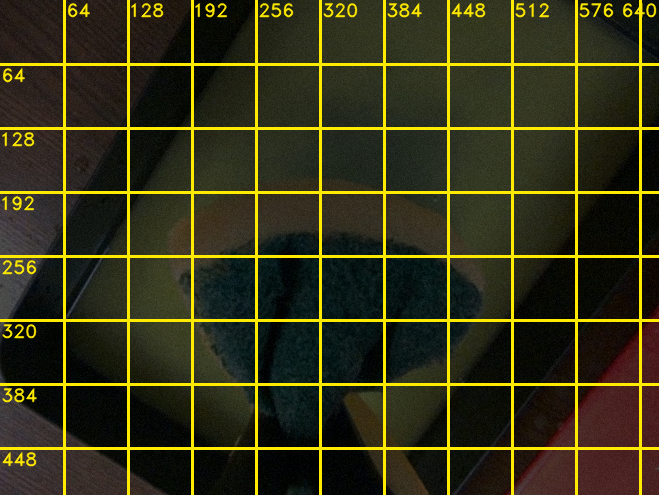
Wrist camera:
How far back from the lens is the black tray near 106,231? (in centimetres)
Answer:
Around 20.2 centimeters
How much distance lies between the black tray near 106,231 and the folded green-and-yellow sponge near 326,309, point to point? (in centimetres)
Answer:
Around 16.4 centimeters
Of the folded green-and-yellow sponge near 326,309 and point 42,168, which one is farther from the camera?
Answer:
Point 42,168
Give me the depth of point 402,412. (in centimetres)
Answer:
Around 22.4 centimeters
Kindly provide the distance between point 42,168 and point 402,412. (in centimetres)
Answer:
Around 20.5 centimeters
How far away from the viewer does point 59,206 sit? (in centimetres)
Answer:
Around 21.0 centimeters
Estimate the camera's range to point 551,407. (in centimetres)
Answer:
Around 22.8 centimeters
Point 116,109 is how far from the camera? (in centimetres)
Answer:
Around 20.5 centimeters
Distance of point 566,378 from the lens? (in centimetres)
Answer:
Around 22.6 centimeters
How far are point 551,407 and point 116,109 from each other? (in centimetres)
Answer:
Around 24.7 centimeters
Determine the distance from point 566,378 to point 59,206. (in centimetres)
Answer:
Around 25.3 centimeters
